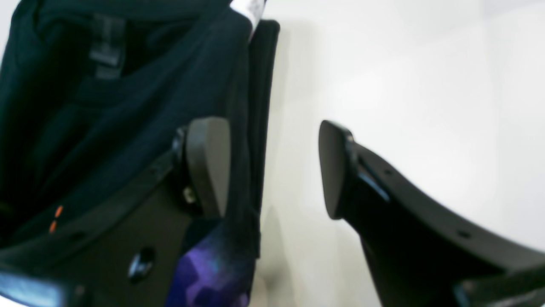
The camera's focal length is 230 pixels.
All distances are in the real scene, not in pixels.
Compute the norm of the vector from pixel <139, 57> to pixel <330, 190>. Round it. 17 centimetres.
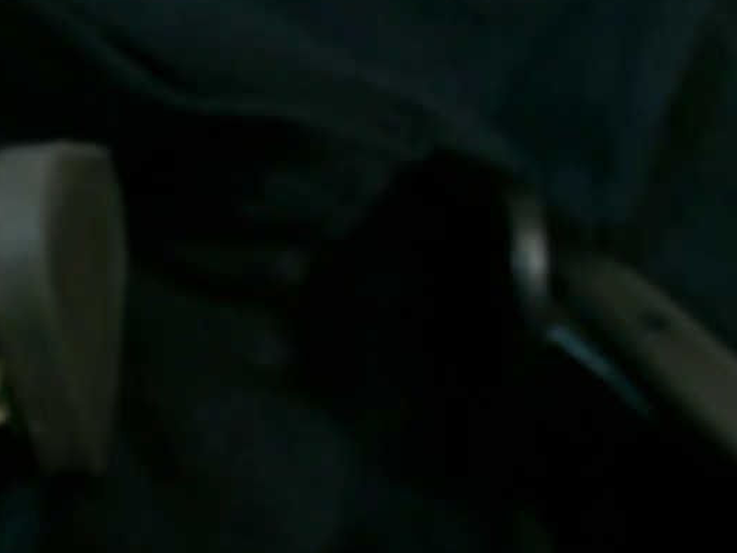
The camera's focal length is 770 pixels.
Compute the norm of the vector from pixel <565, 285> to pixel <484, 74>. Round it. 5 centimetres.
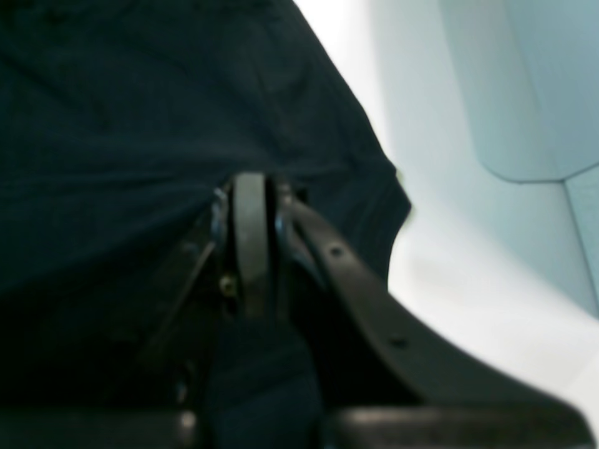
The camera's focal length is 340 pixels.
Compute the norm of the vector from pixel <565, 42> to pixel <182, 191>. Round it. 29 centimetres.
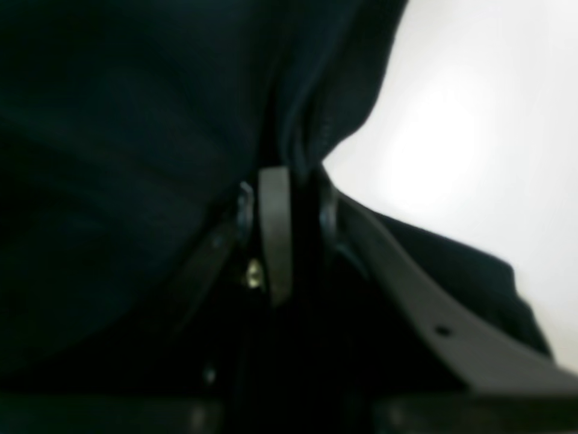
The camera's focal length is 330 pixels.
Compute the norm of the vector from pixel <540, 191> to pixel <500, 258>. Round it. 3 centimetres.
